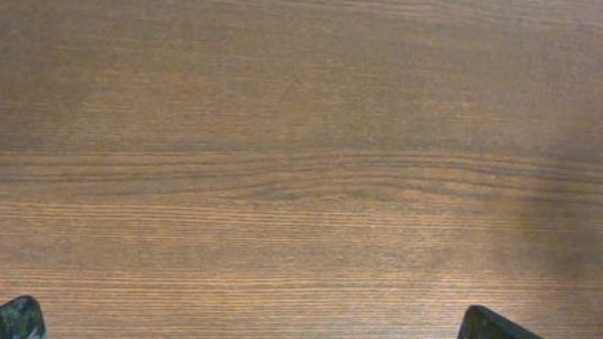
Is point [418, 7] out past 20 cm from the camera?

yes

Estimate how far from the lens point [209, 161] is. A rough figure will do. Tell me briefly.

The camera is separated from point [209, 161] by 31 cm.

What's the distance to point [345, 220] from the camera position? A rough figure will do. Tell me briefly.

From the lens, point [345, 220] is about 32 cm away.

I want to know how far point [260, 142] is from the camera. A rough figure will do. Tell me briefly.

Point [260, 142] has a depth from the camera of 32 cm.

